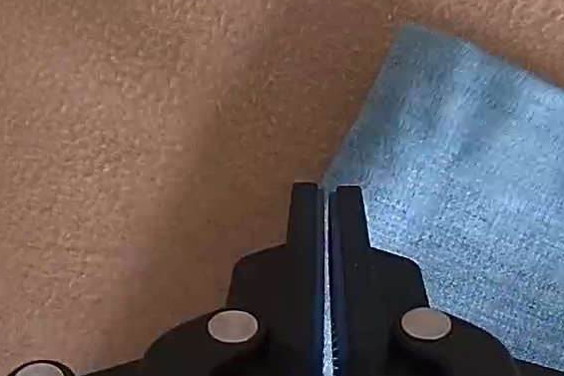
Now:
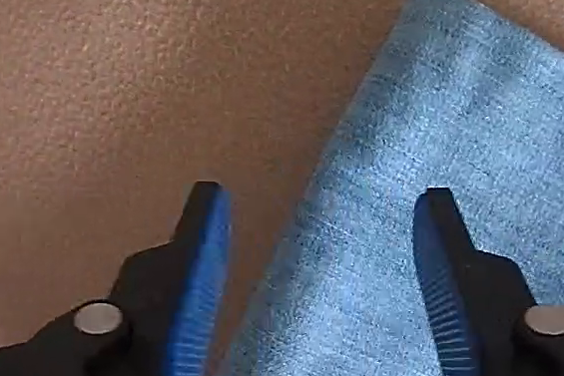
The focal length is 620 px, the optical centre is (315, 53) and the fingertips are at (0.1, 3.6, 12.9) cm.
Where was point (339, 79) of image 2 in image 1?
[327, 129]
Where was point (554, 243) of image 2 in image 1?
[559, 285]
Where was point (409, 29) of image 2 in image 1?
[394, 74]
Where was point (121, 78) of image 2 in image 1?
[102, 137]
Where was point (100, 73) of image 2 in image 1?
[80, 133]
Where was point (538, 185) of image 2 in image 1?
[538, 227]
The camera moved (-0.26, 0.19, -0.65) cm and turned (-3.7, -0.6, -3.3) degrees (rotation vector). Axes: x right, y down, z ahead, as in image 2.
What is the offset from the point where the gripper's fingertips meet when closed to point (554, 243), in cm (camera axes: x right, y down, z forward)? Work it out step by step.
Match in image 1: (559, 285)
Lens distortion: too large to triangulate
Estimated depth ≈ 14.0 cm
Right of the camera ≈ 5.9 cm
Down from the camera ≈ 4.7 cm
Offset = (right, down, depth) - fingertips = (5.9, 4.7, 14.0) - (0.1, 3.6, 12.9) = (5.8, 1.1, 1.1) cm
Would closing now pinch that exact spot? no
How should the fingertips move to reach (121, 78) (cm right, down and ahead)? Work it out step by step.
Match in image 1: (102, 137)
Lens distortion: too large to triangulate
Estimated depth ≈ 17.3 cm
Right of the camera ≈ -5.6 cm
Down from the camera ≈ 0.7 cm
Offset = (right, down, depth) - fingertips = (-5.6, 0.7, 17.3) - (0.1, 3.6, 12.9) = (-5.7, -2.9, 4.4) cm
Would closing now pinch that exact spot? no
